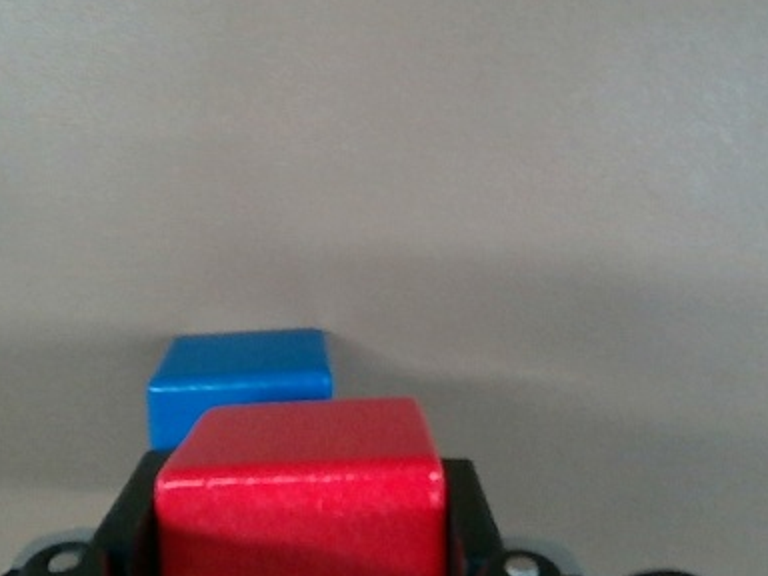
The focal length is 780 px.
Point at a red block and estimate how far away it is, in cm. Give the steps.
Pixel: (303, 513)
Opposite edges: (161, 549), (445, 545)
Apparent size = sqrt((445 - 161)**2 + (549 - 545)**2) = 284 px
Real size ~ 4.8 cm
Depth = focal length * real size / apparent size = 780 * 4.8 / 284 = 13.2 cm
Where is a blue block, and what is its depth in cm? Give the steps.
Pixel: (209, 373)
Opposite edges: (147, 397), (329, 368)
Apparent size = sqrt((329 - 147)**2 + (397 - 368)**2) = 184 px
Real size ~ 4.9 cm
Depth = focal length * real size / apparent size = 780 * 4.9 / 184 = 20.8 cm
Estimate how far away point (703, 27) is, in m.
0.26
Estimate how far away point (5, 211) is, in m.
0.24
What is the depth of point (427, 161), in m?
0.25
